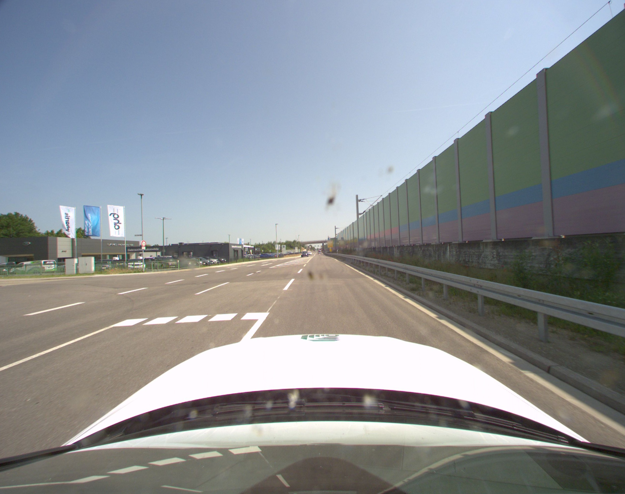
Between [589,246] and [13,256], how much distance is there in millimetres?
74686

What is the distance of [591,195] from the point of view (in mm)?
5506

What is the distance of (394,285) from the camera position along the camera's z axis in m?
8.59

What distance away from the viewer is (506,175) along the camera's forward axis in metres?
7.89

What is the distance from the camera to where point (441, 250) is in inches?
460

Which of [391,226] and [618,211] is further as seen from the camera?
[391,226]

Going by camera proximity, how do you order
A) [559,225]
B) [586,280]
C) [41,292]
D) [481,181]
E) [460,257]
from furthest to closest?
1. [41,292]
2. [460,257]
3. [481,181]
4. [559,225]
5. [586,280]

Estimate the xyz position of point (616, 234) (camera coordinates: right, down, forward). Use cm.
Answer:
(615, -23, 479)

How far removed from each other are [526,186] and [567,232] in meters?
1.87

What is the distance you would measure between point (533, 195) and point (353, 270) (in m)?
9.91

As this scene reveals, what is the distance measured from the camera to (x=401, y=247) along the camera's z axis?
17.3 meters

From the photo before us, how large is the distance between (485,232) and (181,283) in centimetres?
1468

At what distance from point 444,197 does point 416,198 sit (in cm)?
341

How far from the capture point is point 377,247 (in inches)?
967

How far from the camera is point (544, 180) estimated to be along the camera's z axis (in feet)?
21.5

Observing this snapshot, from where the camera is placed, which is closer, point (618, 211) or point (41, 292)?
point (618, 211)

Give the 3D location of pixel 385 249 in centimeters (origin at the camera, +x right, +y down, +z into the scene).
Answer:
(627, 31, 2120)

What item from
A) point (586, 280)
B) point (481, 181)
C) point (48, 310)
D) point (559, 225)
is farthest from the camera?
point (481, 181)

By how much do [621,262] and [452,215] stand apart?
6601mm

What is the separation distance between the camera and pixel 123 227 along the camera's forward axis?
92.2ft

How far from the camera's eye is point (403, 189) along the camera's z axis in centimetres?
1728

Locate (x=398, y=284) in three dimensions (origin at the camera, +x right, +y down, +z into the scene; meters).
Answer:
(3.10, 1.44, 8.86)

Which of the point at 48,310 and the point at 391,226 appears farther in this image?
the point at 391,226
